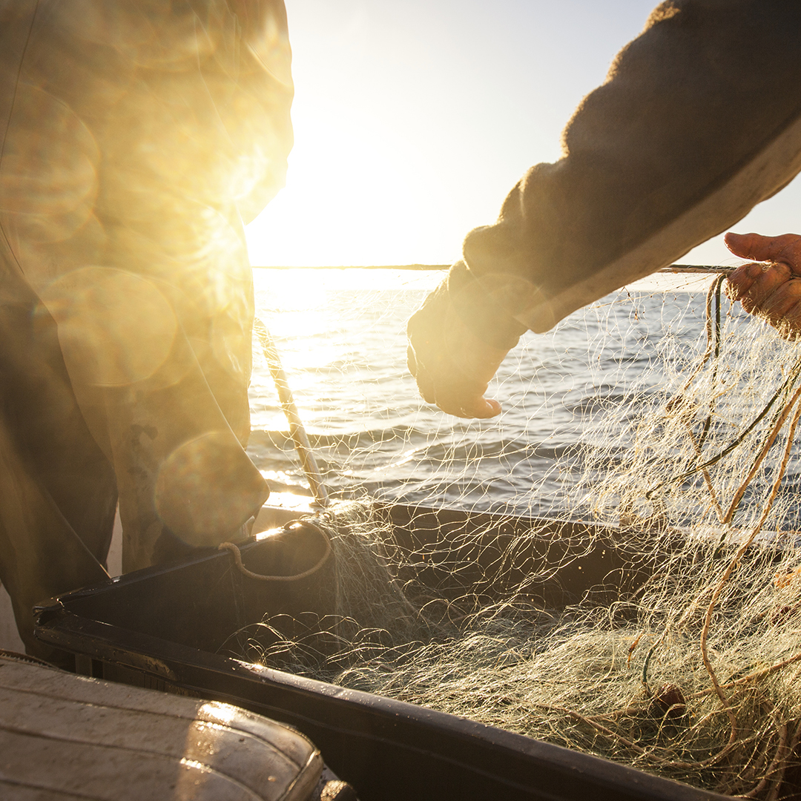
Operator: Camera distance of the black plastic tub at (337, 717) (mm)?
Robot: Around 610 mm.
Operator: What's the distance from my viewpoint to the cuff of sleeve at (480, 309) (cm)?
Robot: Around 63.9 cm.
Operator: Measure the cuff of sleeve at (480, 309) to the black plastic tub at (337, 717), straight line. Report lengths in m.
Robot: Around 0.352 m.
